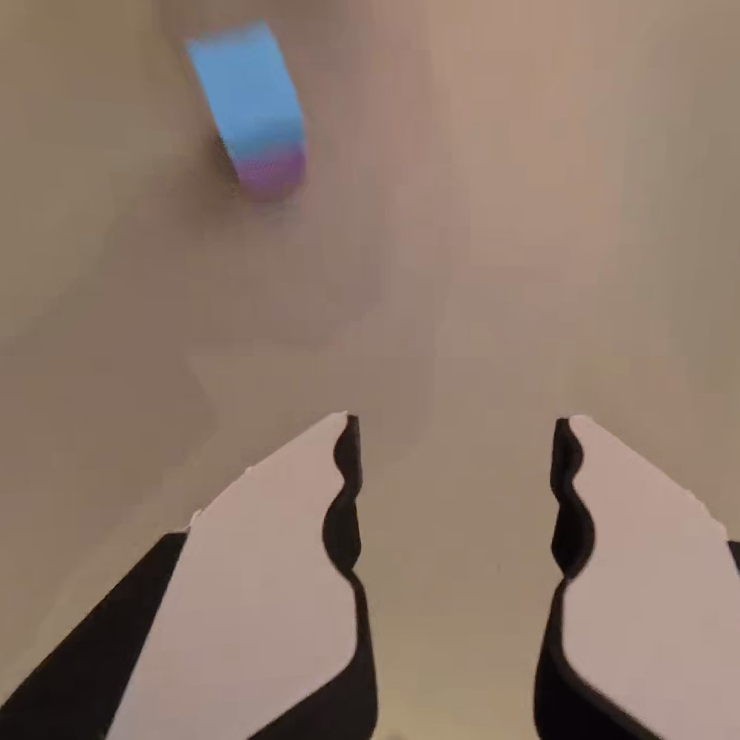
Where along the depth axis is the spot at pixel (423,533), counting from the camera (cm)?
24.9 cm

Which is the far one, the spot at pixel (302,518) or the spot at pixel (729,265)?
The spot at pixel (729,265)

Guess how far the spot at pixel (168,259) is from the lens. [cm]
24.6 cm

From where this photo was taken, how far away is the spot at pixel (661,332) (cm)?
25.9 cm

Let me know the depth of the spot at pixel (221,320). [cm]
24.7 cm

Determine the distance from the spot at pixel (661,332) to the spot at pixel (666,181). [cm]
6.4 cm

